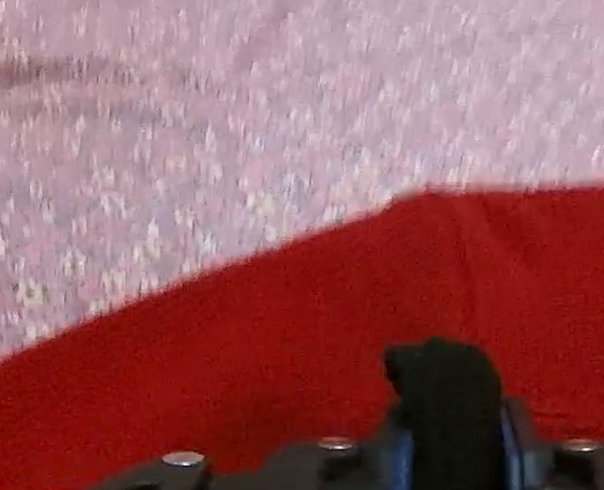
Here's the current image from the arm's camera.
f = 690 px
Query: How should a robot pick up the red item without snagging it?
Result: Pinch a fold near its edge gently and lift it slowly.
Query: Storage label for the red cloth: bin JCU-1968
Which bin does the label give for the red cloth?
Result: The red cloth should go in bin JCU-1968.
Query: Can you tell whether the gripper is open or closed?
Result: It appears closed
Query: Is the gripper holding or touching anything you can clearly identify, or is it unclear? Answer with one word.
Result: Unclear
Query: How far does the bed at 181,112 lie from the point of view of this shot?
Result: 32 cm.
